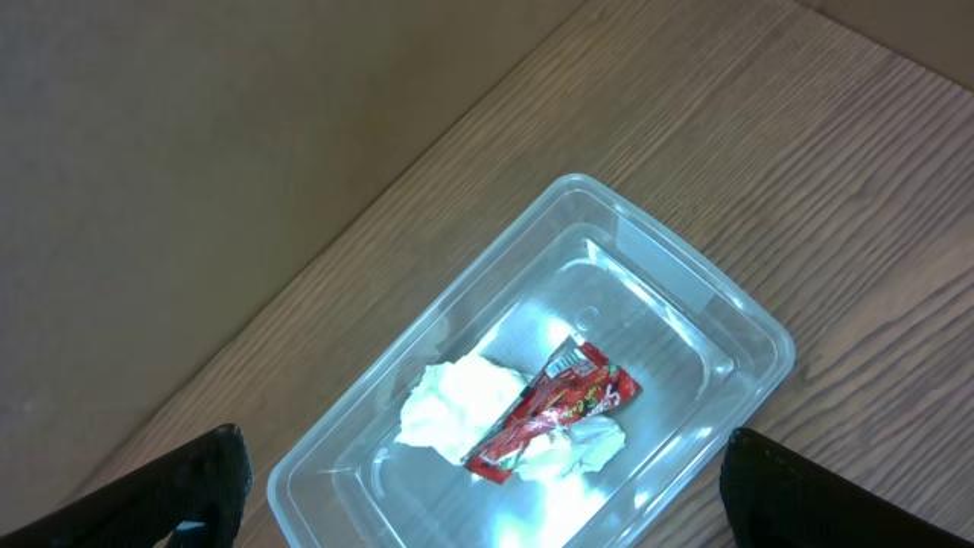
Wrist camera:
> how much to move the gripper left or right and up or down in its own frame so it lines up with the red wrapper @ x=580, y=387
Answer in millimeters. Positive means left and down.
-70, 156
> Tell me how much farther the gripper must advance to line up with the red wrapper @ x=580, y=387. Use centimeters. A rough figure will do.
22
